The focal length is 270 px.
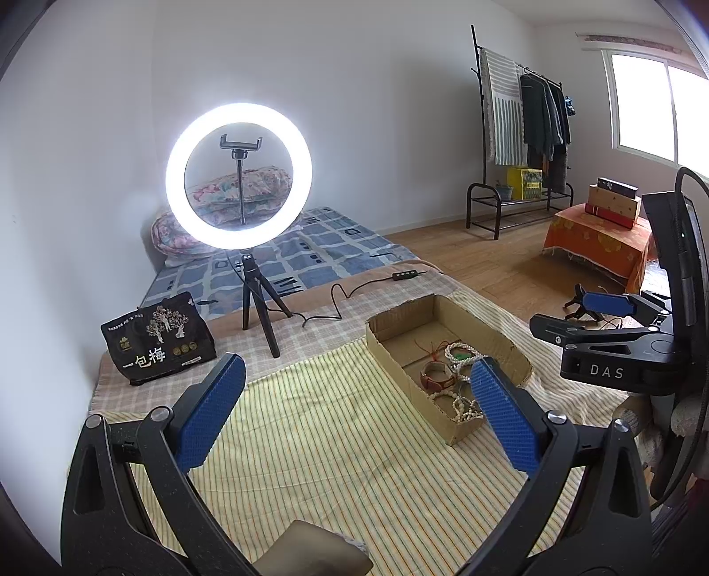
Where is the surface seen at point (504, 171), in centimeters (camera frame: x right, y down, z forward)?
(125.0, -90.8, 192.0)

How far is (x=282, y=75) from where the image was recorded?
4.186 feet

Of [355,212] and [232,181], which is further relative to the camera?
[355,212]

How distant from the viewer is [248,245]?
1.522 feet

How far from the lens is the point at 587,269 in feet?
4.143

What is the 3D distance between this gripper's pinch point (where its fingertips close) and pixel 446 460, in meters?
0.276

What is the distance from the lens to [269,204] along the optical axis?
114.1 centimetres

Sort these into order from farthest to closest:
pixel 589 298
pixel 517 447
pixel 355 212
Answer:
pixel 355 212 → pixel 589 298 → pixel 517 447

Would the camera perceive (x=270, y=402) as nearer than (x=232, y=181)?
Yes

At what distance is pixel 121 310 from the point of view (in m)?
0.635

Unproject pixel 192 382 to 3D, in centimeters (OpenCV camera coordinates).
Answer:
(-31.6, 19.9, 43.2)

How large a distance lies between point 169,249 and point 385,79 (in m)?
1.702

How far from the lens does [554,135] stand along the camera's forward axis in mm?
1517

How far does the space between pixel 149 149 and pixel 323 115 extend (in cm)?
107.2

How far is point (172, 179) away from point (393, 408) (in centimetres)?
50.0

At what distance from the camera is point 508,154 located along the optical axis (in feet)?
5.558

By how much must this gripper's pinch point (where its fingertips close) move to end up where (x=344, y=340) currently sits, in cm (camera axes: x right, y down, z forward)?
(-2.2, 8.4, 39.7)

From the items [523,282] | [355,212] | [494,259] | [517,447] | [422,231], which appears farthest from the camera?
[422,231]

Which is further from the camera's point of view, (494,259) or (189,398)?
(494,259)

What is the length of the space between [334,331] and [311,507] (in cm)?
35.7

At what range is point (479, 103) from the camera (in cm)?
185.9

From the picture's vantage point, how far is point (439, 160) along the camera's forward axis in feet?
6.409

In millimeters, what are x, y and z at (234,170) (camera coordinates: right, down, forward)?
(-709, -641, 1400)

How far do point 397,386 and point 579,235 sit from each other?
1550 mm

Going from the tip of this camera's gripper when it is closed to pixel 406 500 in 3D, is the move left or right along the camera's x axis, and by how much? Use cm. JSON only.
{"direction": "right", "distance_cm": 6.0}

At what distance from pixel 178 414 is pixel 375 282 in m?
0.666

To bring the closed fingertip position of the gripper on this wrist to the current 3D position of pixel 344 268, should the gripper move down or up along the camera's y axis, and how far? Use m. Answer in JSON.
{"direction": "up", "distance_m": 0.069}
